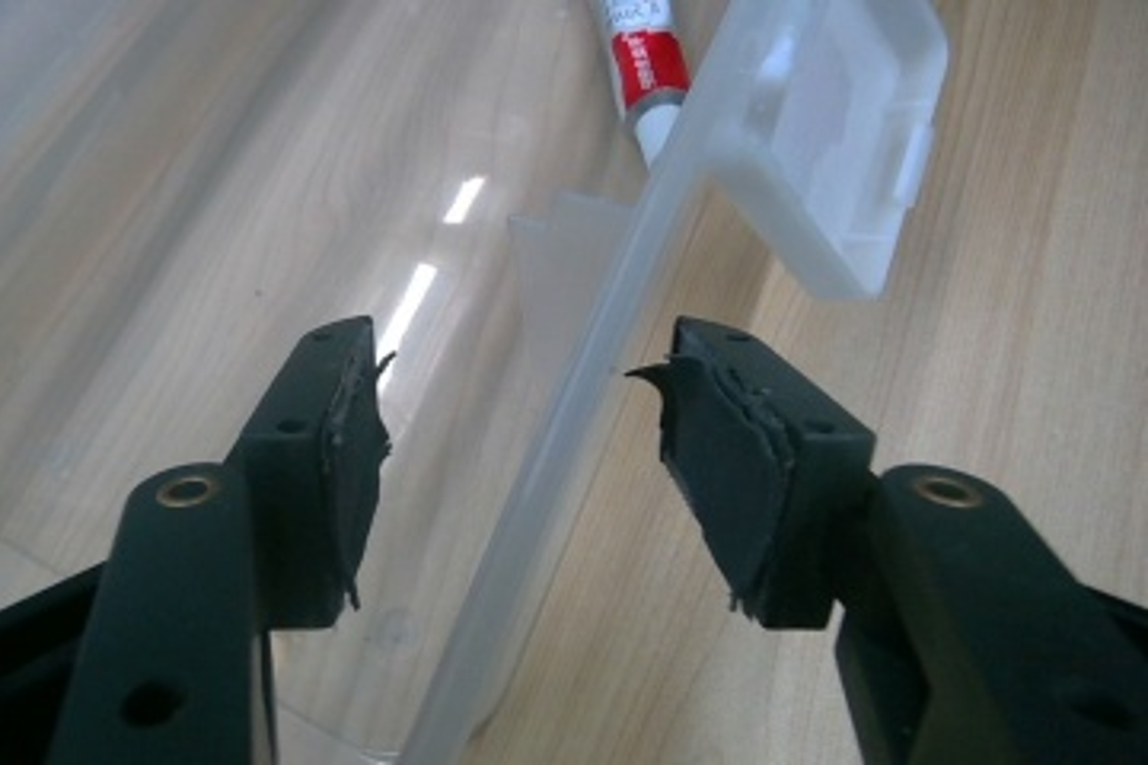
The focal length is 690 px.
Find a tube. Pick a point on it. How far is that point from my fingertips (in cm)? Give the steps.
Where the fingertips would meet: at (534, 395), depth ~ 11.2 cm
Tube: at (648, 68), depth ~ 20.1 cm
Forward = object depth - fingertip depth = 20.1 - 11.2 = 8.9 cm
Right of the fingertips ~ 4.1 cm
Down from the fingertips ~ -9.4 cm
Straight-line distance = sqrt(forward**2 + right**2 + down**2) = sqrt(8.9**2 + 4.1**2 + (-9.4)**2) = 13.6 cm
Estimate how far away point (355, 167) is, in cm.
23.1
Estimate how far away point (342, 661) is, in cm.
17.1
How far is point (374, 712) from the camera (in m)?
0.165
